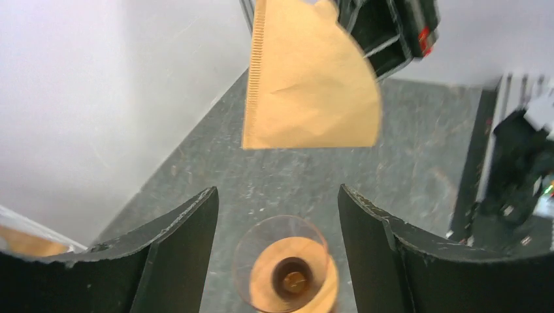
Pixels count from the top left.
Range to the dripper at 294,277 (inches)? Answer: 15.0 in
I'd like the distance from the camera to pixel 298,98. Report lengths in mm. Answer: 221 mm
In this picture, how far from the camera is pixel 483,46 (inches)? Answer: 26.2 in
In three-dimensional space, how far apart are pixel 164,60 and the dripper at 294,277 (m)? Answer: 0.624 m
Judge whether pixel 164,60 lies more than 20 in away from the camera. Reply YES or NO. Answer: YES
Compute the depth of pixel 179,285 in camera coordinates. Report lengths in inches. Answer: 3.6 in
